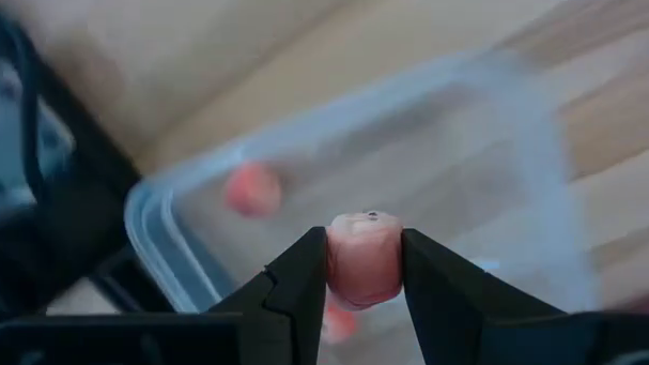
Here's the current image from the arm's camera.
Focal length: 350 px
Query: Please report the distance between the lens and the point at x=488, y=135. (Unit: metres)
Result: about 0.180 metres
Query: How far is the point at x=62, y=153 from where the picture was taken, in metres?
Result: about 0.188 metres
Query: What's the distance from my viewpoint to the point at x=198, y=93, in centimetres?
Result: about 19.3 centimetres
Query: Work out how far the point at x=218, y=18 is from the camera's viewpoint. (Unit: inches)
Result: about 6.9 inches
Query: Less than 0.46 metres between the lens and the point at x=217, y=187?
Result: yes
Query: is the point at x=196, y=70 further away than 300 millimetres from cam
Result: no
